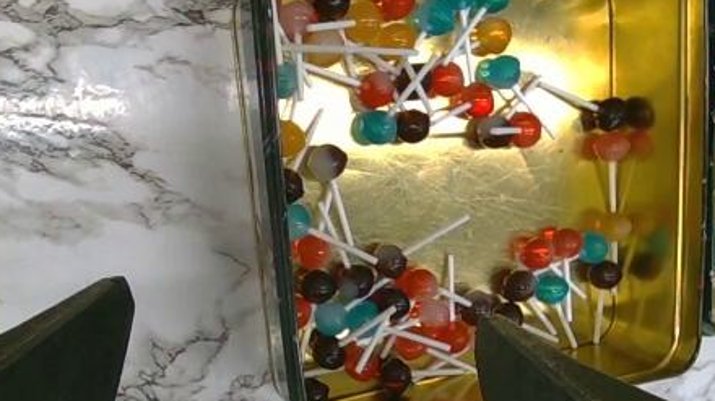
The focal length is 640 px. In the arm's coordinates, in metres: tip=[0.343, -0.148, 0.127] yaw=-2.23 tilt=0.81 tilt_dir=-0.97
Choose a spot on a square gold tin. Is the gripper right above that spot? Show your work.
Square gold tin: pixel (605, 15)
Going straight down, the gripper lands at: (222, 269)
Offset right in the image ≈ 0.168 m
Offset up in the image ≈ 0.108 m
Image right, in the arm's axes = (cos(yaw), sin(yaw)) = (cos(-2.23), sin(-2.23)) = (-0.612, -0.790)
Image up, in the arm's axes = (-sin(yaw), cos(yaw)) = (0.790, -0.612)
Move = offset right * image right + offset up * image up = 0.168 * (-0.612, -0.790) + 0.108 * (0.790, -0.612) = (-0.017, -0.199) m
Target = tip + move = (0.343, -0.148) + (-0.017, -0.199) = (0.326, -0.347) m
Distance to move = sqrt((-0.017)^2 + (-0.199)^2) = 0.200 m
Lined up (within 0.02 m)? 0.200 >= 0.02, so no
